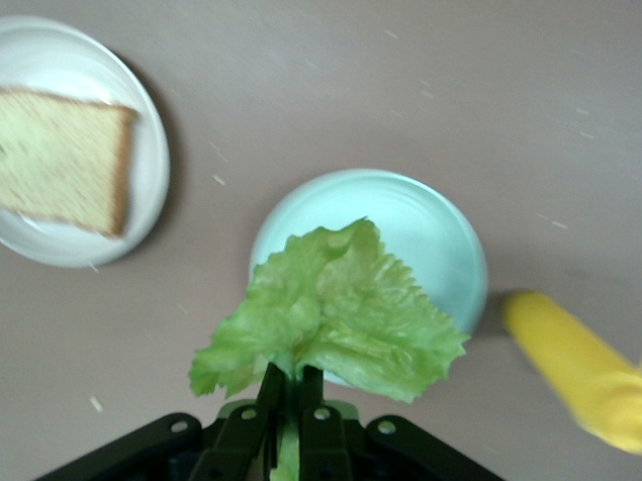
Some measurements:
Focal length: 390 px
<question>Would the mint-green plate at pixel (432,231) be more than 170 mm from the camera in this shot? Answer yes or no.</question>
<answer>Yes</answer>
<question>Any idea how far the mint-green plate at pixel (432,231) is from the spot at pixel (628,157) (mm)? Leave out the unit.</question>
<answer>173</answer>
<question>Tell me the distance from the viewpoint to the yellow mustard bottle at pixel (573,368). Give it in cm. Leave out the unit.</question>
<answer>25.4</answer>
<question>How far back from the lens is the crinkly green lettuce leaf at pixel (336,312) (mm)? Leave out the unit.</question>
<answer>155</answer>
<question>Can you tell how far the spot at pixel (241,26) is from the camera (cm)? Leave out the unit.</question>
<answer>32.1</answer>
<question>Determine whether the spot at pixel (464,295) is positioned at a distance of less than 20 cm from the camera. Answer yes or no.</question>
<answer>No</answer>
